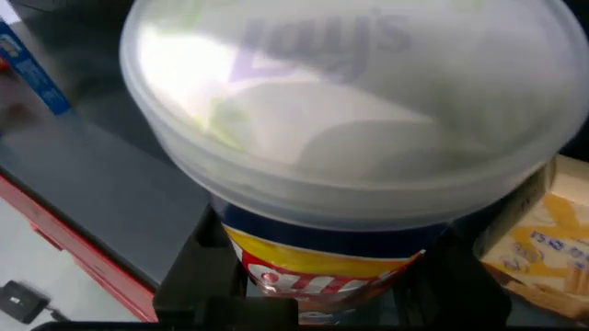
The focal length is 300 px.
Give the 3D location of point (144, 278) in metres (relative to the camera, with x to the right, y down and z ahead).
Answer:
(-0.154, 0.118, 0.313)

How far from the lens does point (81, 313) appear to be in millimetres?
1156

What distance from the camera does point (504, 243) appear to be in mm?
211

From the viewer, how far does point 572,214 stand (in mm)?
170

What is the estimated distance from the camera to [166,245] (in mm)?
345

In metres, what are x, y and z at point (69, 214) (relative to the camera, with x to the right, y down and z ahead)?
(-0.283, 0.063, 0.379)

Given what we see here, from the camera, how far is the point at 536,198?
0.587 feet

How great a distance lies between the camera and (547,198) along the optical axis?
0.563 feet

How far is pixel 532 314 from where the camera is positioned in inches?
9.50

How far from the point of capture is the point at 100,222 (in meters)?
0.371

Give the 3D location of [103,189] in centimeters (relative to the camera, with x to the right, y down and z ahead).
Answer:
(-25.8, 3.3, 40.9)

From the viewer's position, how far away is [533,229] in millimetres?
191
